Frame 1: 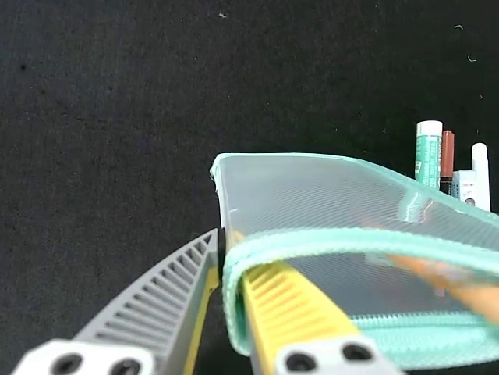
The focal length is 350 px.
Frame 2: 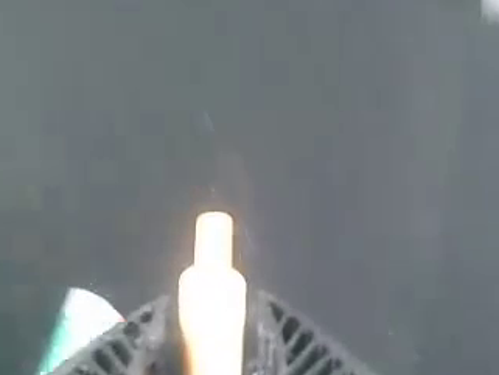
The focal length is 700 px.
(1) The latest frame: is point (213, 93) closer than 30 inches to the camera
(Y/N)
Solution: Y
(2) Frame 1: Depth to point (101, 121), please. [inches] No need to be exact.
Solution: Point (101, 121) sits about 11 inches away.
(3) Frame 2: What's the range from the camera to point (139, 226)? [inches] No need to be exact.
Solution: It's roughly 14 inches from the lens.
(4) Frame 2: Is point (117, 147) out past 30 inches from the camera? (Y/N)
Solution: N
